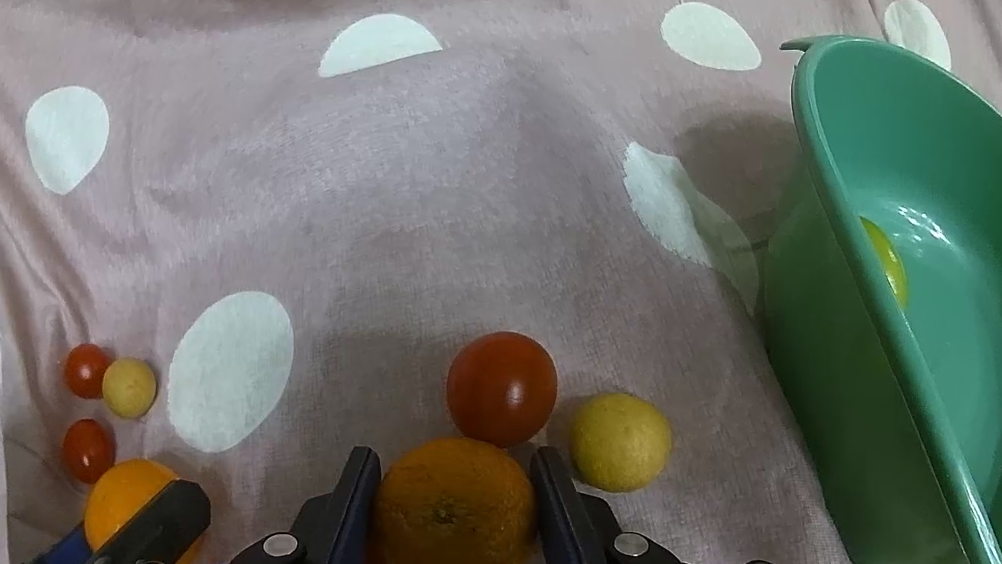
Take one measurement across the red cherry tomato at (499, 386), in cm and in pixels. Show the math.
Real size ≈ 2.9 cm
Opposite edges: (449, 371), (554, 404)
Size in the image = √((554 - 449)² + (404 - 371)²) = 110 px
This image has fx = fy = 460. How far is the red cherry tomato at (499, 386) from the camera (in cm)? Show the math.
Depth = focal length · real size / size in the image = 460 · 2.9 / 110 = 12.1 cm
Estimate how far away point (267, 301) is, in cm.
17.8
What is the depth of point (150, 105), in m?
0.189
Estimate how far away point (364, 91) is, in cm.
18.2
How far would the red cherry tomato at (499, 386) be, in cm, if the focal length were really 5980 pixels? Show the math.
Depth = focal length · real size / size in the image = 5980 · 2.9 / 110 = 157.7 cm
